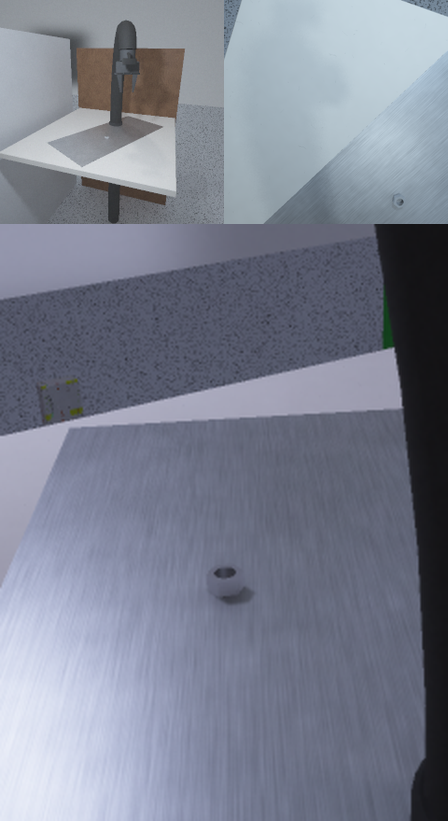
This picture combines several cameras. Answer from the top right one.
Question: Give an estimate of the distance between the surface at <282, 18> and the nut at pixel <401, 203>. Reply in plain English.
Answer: Straight-line distance, the surface at <282, 18> to the nut at pixel <401, 203>: 38.4 centimeters.

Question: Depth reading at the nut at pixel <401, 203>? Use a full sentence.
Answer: The nut at pixel <401, 203> sits 41.7 centimeters from the camera.

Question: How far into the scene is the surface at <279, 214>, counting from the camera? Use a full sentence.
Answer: The distance between the lens and the surface at <279, 214> is 43.7 centimeters.

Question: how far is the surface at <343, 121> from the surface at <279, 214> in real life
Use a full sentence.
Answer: A straight line from the surface at <279, 214> to the surface at <343, 121> would be 20.6 centimeters long.

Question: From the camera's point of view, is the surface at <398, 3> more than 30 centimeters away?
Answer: yes

